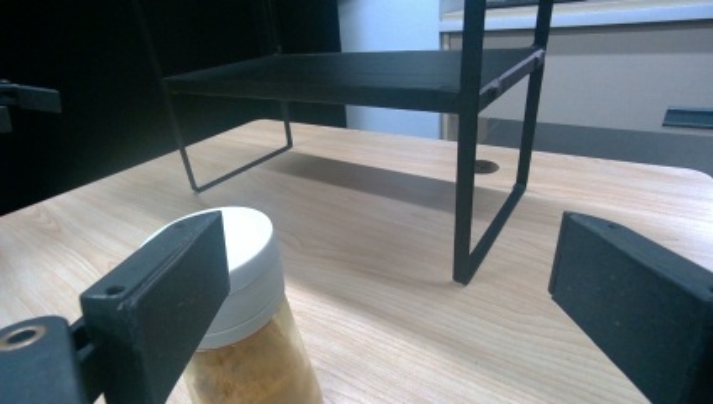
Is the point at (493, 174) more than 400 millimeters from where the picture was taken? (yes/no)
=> yes
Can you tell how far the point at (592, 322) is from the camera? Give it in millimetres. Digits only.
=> 82
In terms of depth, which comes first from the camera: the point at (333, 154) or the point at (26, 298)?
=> point at (26, 298)
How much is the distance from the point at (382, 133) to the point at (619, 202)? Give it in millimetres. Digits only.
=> 467
